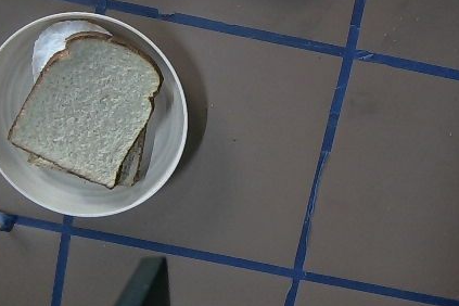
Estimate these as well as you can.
1. Determine the axial distance between the fingertips and the plate @ (x=63, y=192). (Unit: mm)
338
2. Which way is the bread @ (x=87, y=110) from the hand, and how far along each of the hand's axes, in mm?
left by 191, up by 6 and forward by 304
3. Relative to the gripper, how far over to the left or right is the plate @ (x=63, y=192), in mm?
left by 232
